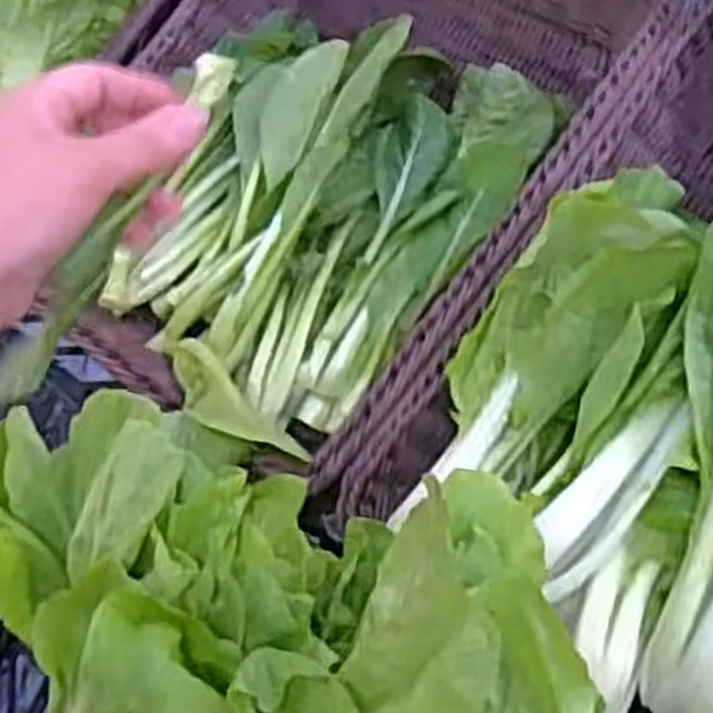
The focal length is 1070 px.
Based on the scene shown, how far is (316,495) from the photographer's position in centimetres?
57.4

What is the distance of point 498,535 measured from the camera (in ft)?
1.374

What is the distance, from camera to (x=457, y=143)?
25.31 inches

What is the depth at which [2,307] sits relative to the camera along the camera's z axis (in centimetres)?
37.9

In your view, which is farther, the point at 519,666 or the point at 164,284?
the point at 164,284

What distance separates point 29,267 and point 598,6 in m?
0.433

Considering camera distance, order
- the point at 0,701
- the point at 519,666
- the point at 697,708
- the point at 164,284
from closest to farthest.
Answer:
the point at 519,666 < the point at 697,708 < the point at 0,701 < the point at 164,284

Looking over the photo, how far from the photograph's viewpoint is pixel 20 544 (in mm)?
475

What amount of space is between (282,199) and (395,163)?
0.234ft

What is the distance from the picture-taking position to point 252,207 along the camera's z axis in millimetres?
667

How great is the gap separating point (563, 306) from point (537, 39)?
27.0 cm

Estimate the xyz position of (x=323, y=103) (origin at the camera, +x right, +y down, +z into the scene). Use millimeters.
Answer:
(-21, -159, 663)

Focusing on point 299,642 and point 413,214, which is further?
point 413,214

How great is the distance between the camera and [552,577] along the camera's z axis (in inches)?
19.64

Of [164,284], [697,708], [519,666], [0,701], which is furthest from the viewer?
[164,284]

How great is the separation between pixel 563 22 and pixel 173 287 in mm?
305

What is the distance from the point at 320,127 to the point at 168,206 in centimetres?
22.1

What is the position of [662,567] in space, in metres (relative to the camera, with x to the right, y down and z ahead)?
(0.142, 0.098, 0.507)

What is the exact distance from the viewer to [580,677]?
400mm

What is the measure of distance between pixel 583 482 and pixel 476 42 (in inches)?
14.05

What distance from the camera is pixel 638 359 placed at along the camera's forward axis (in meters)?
0.494

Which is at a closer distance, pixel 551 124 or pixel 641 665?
pixel 641 665

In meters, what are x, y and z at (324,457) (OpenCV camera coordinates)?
(-0.017, 0.053, 0.577)
